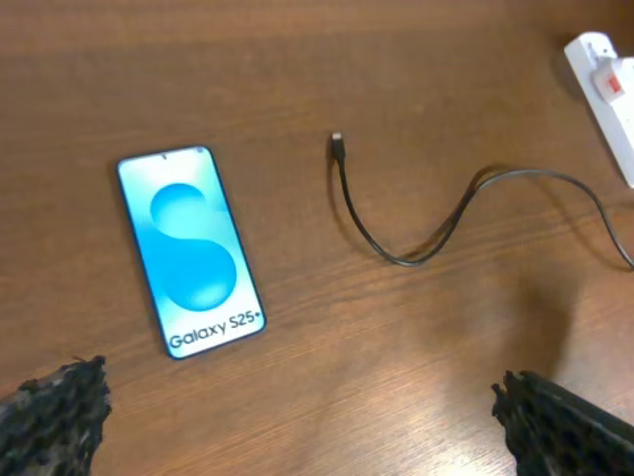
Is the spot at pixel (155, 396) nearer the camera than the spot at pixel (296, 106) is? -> yep
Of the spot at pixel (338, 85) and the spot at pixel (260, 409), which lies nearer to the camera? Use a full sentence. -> Of the spot at pixel (338, 85) and the spot at pixel (260, 409), the shallower in depth is the spot at pixel (260, 409).
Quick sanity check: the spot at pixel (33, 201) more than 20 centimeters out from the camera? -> yep
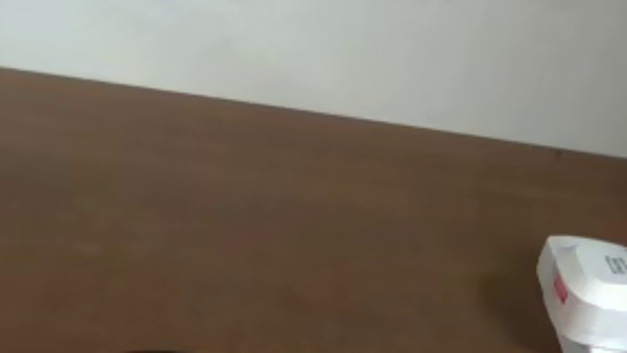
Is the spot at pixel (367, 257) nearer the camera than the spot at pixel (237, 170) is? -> yep
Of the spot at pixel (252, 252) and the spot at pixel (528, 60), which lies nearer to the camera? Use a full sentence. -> Of the spot at pixel (252, 252) and the spot at pixel (528, 60), the shallower in depth is the spot at pixel (252, 252).
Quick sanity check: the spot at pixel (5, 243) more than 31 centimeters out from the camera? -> yep
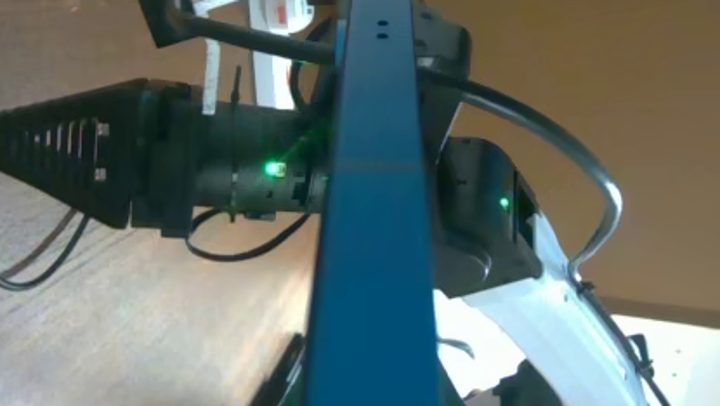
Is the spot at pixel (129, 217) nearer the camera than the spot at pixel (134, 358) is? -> yep
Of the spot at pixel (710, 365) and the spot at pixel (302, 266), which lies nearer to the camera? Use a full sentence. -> Of the spot at pixel (710, 365) and the spot at pixel (302, 266), the shallower in depth is the spot at pixel (302, 266).
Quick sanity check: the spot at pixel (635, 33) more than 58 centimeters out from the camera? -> yep
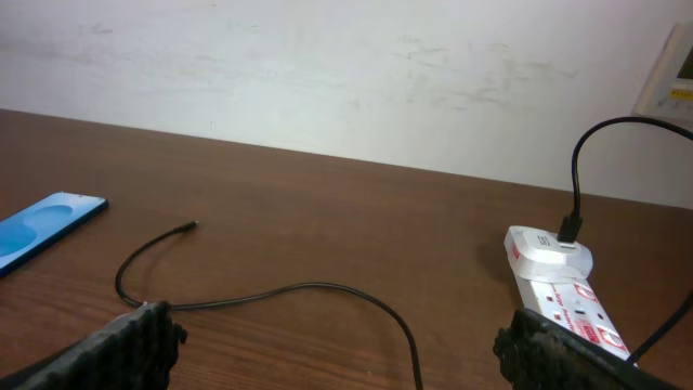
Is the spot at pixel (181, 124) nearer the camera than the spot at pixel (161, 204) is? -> nope
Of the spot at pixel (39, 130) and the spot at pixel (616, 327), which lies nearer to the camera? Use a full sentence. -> Of the spot at pixel (39, 130) and the spot at pixel (616, 327), the shallower in depth is the spot at pixel (616, 327).
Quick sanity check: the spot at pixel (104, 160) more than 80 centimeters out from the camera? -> nope
